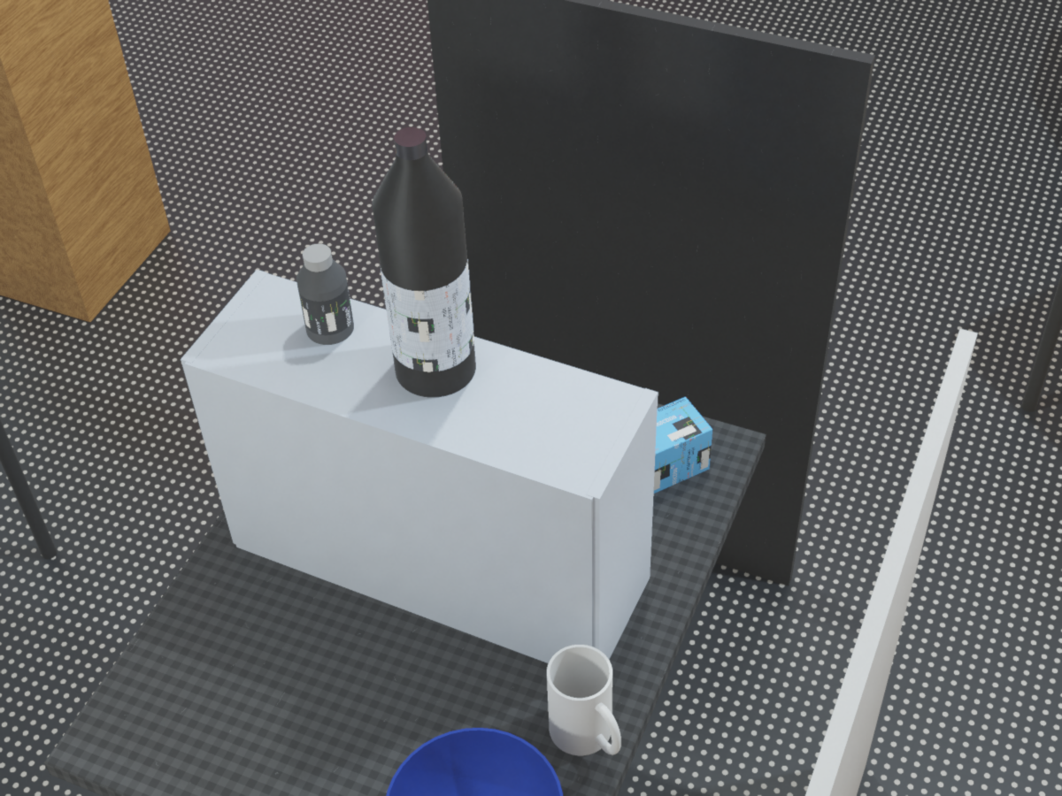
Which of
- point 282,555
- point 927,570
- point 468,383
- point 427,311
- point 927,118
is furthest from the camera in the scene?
point 927,118

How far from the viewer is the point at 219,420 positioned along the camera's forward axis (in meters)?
1.72

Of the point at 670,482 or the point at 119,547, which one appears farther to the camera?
the point at 119,547

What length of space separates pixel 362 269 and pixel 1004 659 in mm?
1577

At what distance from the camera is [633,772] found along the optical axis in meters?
2.49

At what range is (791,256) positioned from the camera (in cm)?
219.0

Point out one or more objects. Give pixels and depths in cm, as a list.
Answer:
- mug [581,715]: 163.0 cm

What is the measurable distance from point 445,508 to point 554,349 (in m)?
0.93

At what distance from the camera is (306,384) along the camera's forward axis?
163.6cm

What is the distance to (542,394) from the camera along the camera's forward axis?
5.298 feet

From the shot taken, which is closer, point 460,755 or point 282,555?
point 460,755

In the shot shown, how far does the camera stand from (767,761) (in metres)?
2.50

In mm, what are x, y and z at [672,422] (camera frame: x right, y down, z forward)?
(178, 31, 1920)

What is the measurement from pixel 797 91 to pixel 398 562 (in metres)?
0.81

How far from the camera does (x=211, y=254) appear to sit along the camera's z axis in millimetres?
3399

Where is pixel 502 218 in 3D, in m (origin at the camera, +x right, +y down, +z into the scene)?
(-0.045, -0.281, 2.372)

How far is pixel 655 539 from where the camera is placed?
74.51 inches

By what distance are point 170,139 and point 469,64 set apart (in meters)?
1.71
